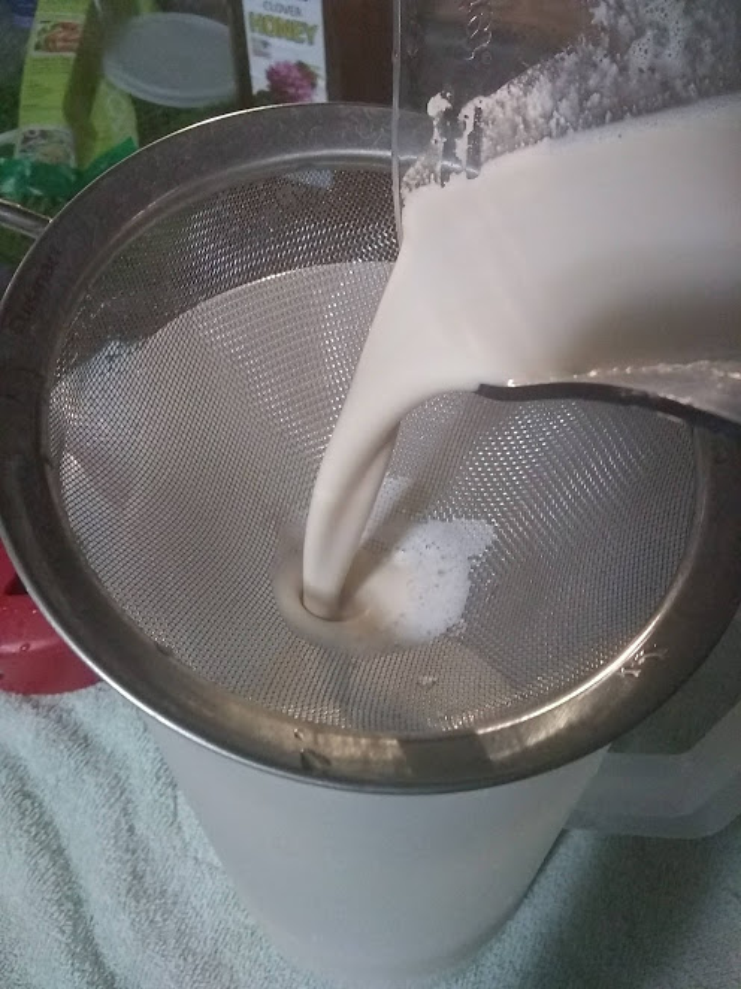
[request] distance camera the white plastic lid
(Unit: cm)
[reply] 142.5
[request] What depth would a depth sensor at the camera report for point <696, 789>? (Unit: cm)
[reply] 107.3
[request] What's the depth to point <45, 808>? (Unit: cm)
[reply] 118.0
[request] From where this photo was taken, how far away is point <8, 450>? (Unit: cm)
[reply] 91.9
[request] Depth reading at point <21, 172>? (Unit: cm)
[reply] 130.7
